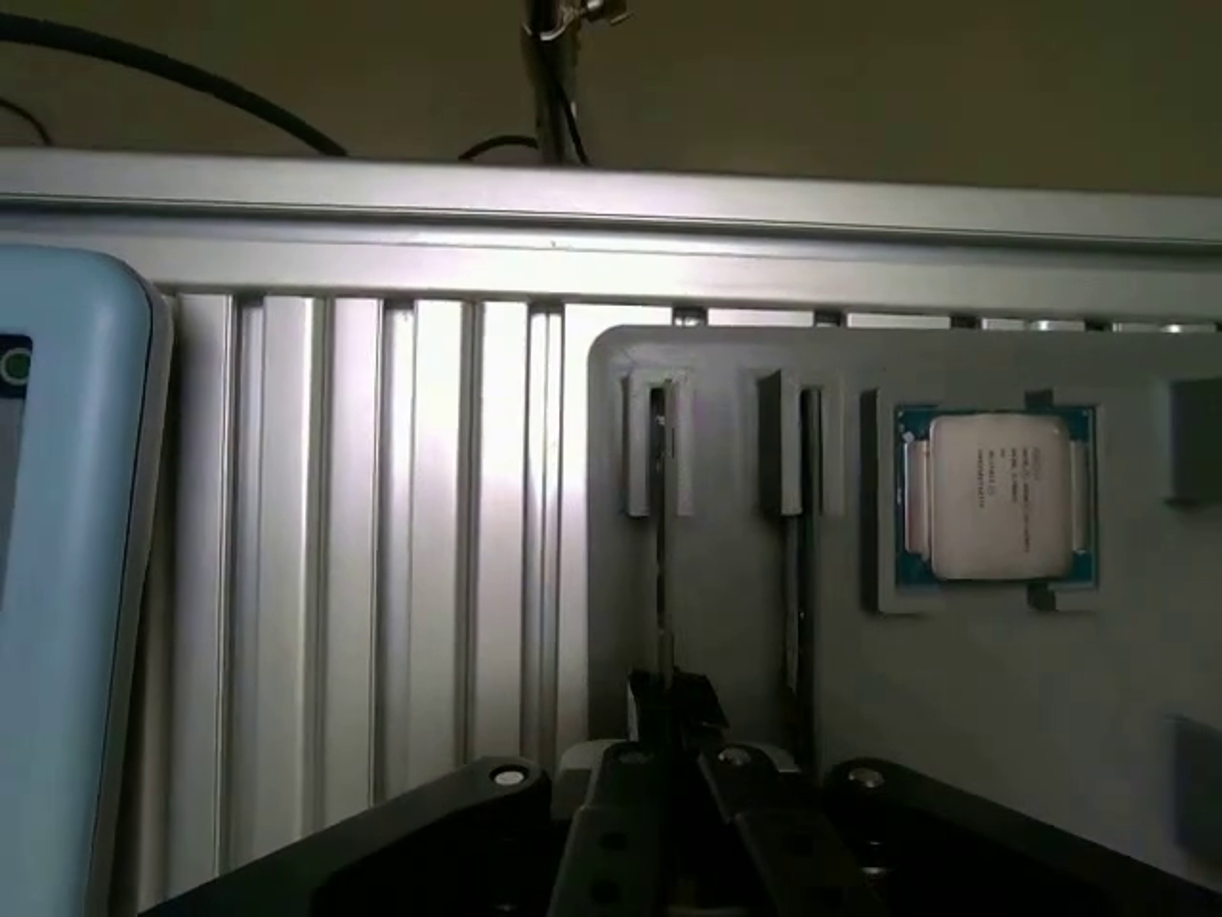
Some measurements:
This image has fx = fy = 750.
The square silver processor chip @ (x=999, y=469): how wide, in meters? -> The square silver processor chip @ (x=999, y=469) has a width of 0.039 m.
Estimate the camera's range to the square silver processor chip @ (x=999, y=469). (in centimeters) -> In this image, the depth of the square silver processor chip @ (x=999, y=469) is roughly 19.0 cm.
